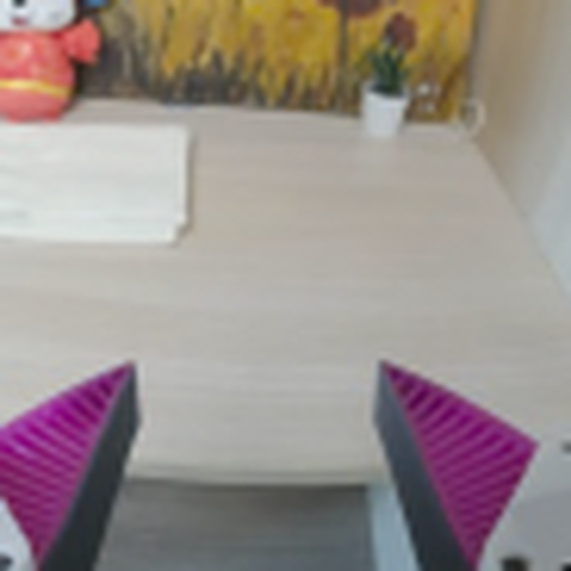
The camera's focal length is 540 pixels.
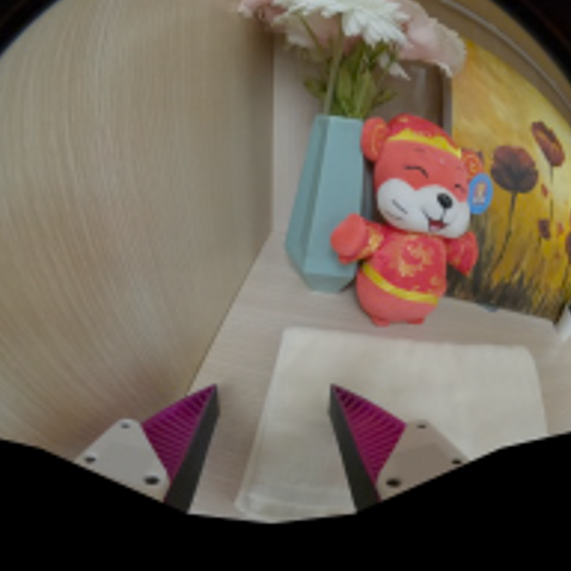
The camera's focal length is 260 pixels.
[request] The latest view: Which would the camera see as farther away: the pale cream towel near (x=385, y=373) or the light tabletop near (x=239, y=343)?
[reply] the light tabletop
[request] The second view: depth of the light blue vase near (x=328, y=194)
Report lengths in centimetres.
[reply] About 23.3 cm from the camera.
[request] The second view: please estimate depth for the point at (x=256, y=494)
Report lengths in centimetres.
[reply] Depth: 13.6 cm.
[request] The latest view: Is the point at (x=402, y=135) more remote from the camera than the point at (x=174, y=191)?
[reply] yes
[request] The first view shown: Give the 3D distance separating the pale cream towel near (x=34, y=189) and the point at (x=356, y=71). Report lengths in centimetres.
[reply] Close to 39.8 cm.
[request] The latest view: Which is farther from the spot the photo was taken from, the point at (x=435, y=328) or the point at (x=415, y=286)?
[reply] That's the point at (x=435, y=328).
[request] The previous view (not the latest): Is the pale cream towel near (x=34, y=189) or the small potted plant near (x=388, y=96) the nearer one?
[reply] The pale cream towel, I think.
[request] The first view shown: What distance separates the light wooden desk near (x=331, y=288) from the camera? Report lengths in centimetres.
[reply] Depth: 43.4 cm.
